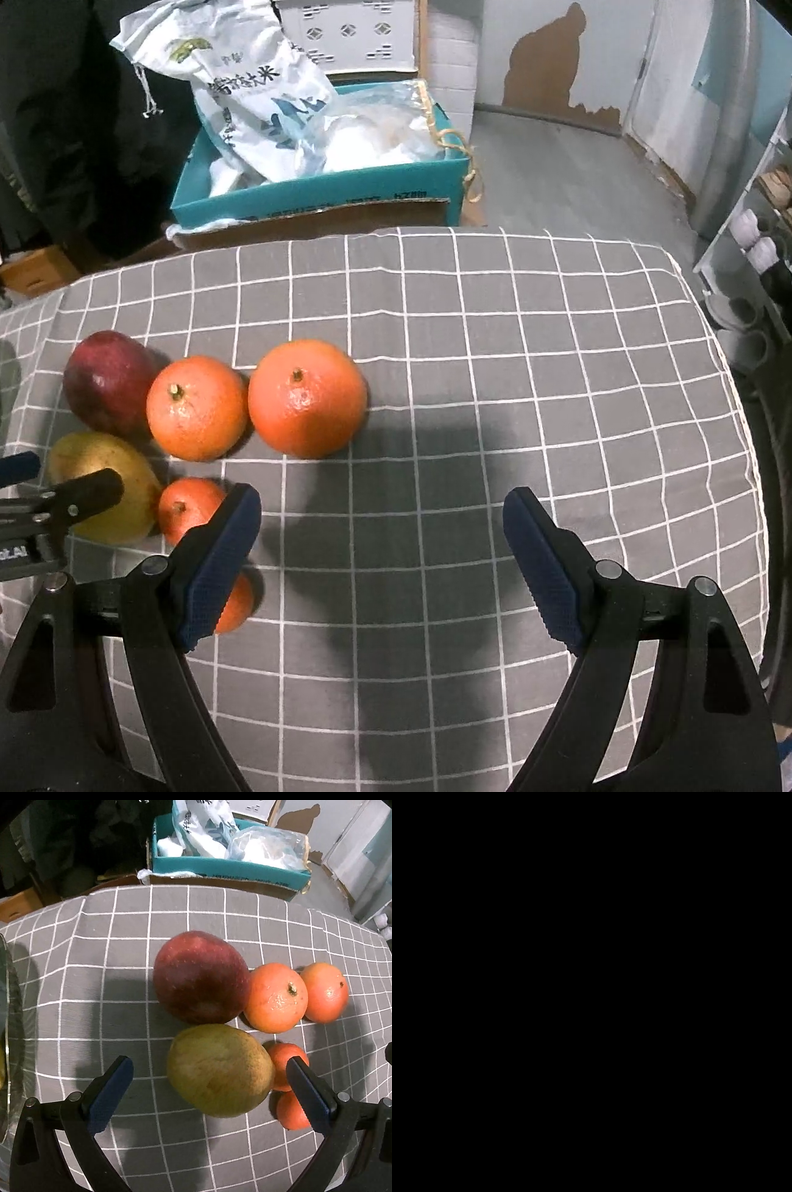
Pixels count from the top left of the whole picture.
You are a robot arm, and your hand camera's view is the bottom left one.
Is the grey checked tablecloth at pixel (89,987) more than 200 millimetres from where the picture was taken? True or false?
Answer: false
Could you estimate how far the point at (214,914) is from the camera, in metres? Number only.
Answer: 0.189
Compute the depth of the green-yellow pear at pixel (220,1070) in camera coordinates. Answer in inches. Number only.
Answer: 3.6
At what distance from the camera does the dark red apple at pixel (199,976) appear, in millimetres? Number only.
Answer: 109
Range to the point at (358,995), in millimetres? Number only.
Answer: 208
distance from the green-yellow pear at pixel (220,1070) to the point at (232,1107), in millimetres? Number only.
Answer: 25
